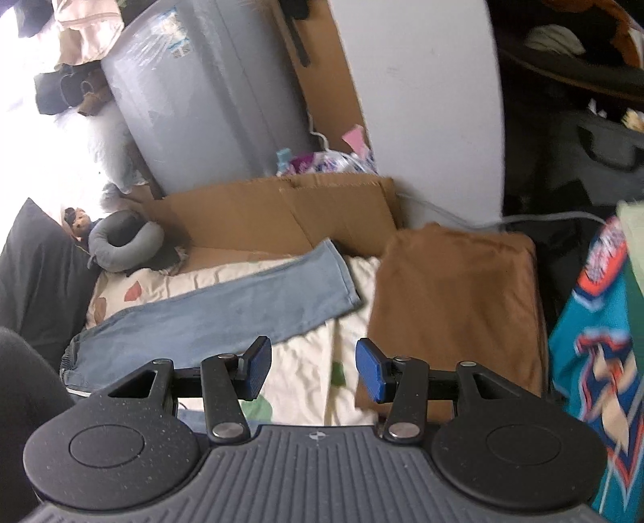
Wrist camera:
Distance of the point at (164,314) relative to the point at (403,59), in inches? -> 29.0in.
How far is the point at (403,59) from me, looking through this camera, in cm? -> 32.6cm.
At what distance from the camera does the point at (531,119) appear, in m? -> 0.396m.
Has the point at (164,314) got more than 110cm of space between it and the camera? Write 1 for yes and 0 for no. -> 0
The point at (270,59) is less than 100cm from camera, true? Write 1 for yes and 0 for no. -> 1
